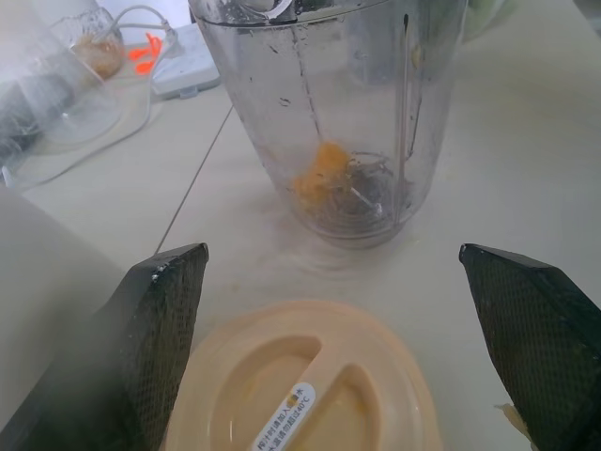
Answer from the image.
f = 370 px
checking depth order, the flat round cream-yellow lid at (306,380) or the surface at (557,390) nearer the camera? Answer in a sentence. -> Out of the flat round cream-yellow lid at (306,380) and the surface at (557,390), closest to the camera is the surface at (557,390).
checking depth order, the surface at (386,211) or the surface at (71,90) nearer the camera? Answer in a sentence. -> Out of the surface at (386,211) and the surface at (71,90), closest to the camera is the surface at (386,211).
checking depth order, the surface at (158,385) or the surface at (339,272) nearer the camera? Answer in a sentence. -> Out of the surface at (158,385) and the surface at (339,272), closest to the camera is the surface at (158,385).
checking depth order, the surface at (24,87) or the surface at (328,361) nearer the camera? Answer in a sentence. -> Out of the surface at (24,87) and the surface at (328,361), closest to the camera is the surface at (328,361).
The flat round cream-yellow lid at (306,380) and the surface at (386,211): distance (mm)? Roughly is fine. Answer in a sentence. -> The distance from the flat round cream-yellow lid at (306,380) to the surface at (386,211) is 105 mm.
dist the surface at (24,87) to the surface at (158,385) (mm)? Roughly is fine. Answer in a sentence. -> The 3D distance between the surface at (24,87) and the surface at (158,385) comes to 480 mm.
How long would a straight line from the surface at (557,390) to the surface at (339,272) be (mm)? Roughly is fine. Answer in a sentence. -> Going straight from the surface at (557,390) to the surface at (339,272) covers 181 mm.
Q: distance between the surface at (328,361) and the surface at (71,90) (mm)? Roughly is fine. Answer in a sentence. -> The Euclidean distance from the surface at (328,361) to the surface at (71,90) measures 461 mm.
